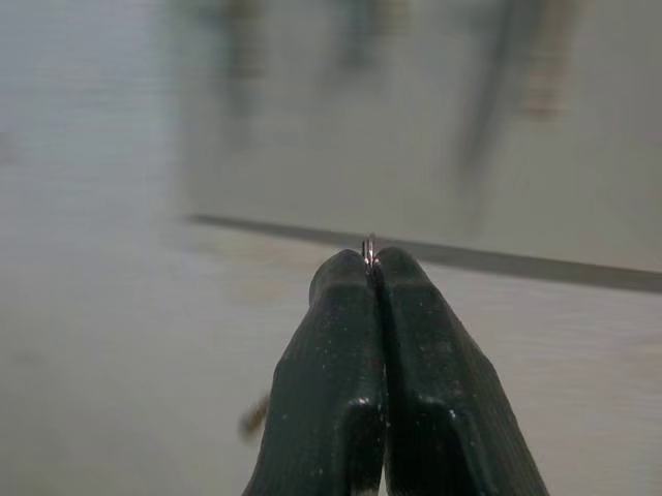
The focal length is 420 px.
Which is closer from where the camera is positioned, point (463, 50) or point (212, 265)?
point (463, 50)

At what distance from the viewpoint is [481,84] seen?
0.19 metres

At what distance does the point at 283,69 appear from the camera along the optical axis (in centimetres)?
22.2

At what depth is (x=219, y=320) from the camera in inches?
12.24

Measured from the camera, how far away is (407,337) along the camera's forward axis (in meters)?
0.07

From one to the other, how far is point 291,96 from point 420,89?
0.226 feet

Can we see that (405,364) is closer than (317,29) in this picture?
Yes

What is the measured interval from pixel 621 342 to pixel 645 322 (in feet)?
0.05

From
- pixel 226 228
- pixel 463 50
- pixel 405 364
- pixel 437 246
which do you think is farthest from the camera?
pixel 226 228

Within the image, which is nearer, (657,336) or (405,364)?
(405,364)

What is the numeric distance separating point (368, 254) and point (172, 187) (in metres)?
0.22

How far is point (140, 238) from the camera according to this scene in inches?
12.33

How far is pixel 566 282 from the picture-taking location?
20.9cm

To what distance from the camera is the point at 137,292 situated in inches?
13.22

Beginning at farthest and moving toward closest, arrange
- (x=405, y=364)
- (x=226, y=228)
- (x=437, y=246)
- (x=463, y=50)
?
(x=226, y=228) > (x=437, y=246) > (x=463, y=50) > (x=405, y=364)

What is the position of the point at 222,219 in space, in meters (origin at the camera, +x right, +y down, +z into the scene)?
(-0.069, -0.014, 0.278)

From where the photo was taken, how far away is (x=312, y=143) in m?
0.23

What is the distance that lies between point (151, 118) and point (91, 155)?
0.224 feet

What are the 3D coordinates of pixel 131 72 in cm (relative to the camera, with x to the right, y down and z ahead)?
(-12.1, -10.4, 26.1)

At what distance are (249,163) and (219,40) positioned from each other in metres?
0.07

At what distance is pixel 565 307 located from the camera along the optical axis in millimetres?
213

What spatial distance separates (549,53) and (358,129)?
91 millimetres

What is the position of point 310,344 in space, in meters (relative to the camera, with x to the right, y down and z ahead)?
(-0.003, 0.016, 0.064)
